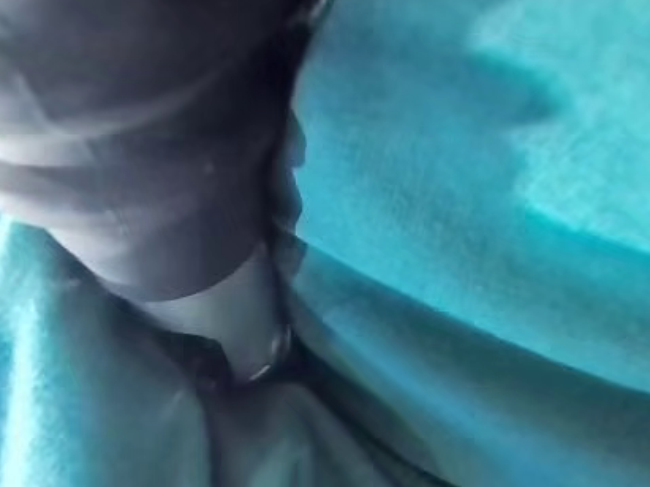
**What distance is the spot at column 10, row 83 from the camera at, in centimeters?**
It's 5.3 centimeters away.

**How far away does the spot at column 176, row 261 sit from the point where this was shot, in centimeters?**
The depth is 7.1 centimeters.

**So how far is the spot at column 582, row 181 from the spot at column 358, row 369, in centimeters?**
Looks like 4.5 centimeters.

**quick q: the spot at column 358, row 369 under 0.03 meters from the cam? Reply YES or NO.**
NO

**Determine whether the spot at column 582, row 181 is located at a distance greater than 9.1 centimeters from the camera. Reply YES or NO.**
NO

